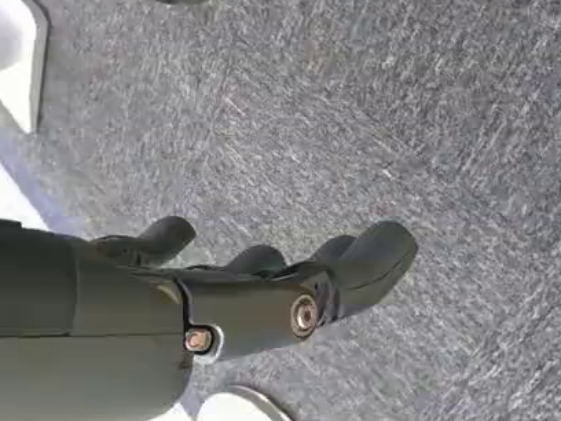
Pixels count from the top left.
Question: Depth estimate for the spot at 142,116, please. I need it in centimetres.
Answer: 107.5 cm.

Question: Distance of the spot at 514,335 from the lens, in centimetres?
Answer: 72.4 cm.

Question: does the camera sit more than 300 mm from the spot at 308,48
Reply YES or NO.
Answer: YES.

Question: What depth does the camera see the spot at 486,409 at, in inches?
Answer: 31.2 in.

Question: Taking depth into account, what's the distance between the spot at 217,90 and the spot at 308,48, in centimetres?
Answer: 19.8 cm.

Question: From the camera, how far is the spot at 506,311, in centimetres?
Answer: 72.0 cm.

